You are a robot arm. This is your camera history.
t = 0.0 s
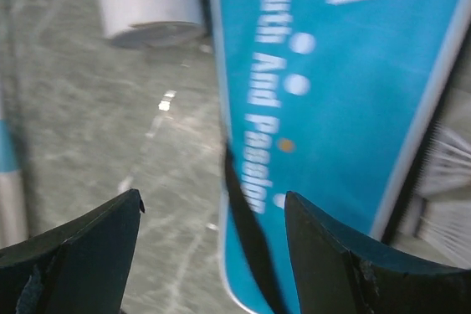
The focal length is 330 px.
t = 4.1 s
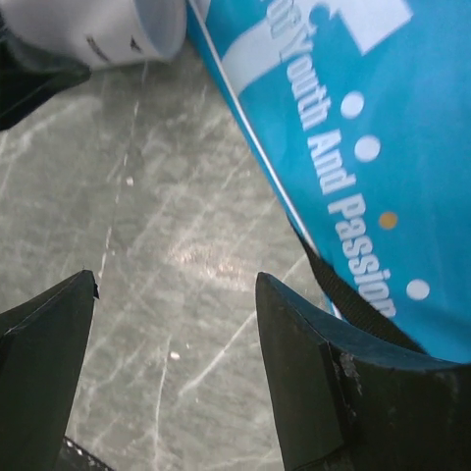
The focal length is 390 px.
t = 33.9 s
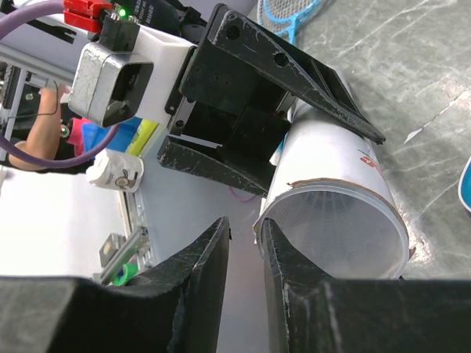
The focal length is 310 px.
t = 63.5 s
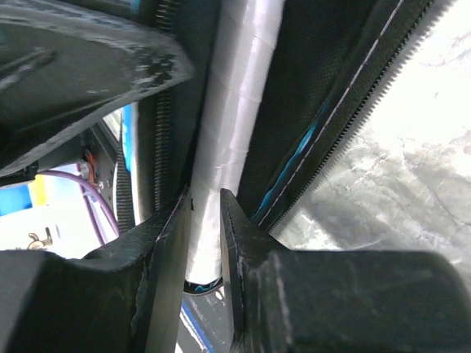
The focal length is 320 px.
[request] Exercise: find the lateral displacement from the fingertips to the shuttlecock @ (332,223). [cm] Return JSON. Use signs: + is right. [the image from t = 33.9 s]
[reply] {"right_cm": 4.6}
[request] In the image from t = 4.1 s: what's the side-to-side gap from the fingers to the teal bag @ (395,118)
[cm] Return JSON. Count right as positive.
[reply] {"right_cm": 10.8}
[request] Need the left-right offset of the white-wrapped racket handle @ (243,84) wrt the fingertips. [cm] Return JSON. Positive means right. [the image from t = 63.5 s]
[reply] {"right_cm": 1.5}
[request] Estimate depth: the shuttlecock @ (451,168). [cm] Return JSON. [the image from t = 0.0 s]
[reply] {"result_cm": 21.6}
